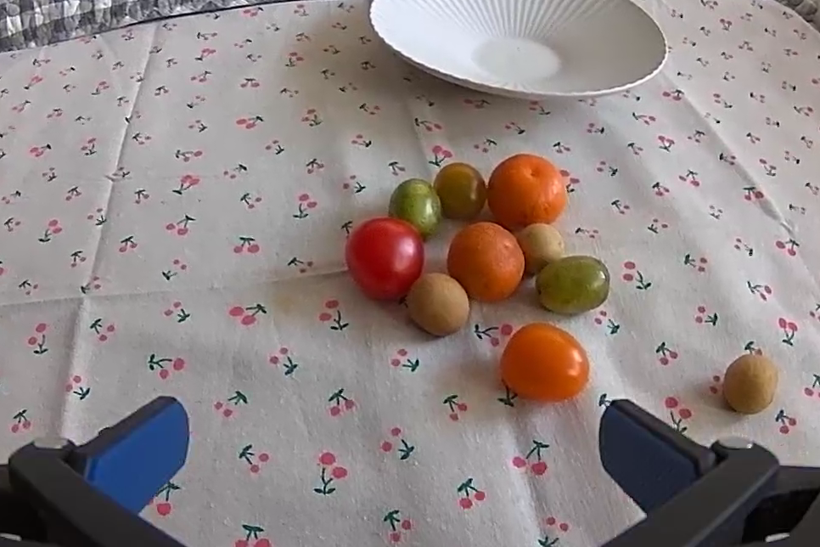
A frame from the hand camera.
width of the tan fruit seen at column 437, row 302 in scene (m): 0.029
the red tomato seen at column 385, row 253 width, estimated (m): 0.036
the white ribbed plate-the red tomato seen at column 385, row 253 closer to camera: red tomato
